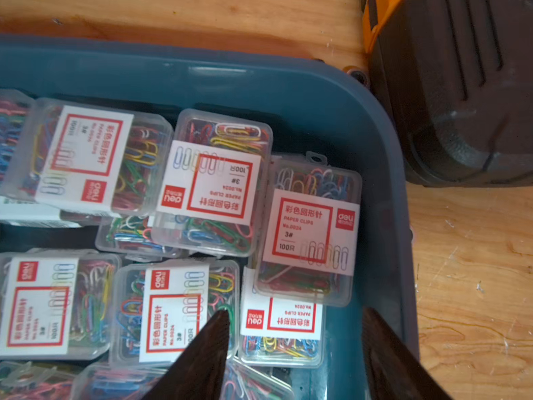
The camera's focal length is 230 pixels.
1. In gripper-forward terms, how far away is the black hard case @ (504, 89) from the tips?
2.9 inches.
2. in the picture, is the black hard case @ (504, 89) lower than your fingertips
No.
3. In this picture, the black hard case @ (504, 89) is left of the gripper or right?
Right.
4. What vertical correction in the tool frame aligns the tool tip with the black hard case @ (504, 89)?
3.1 inches up.
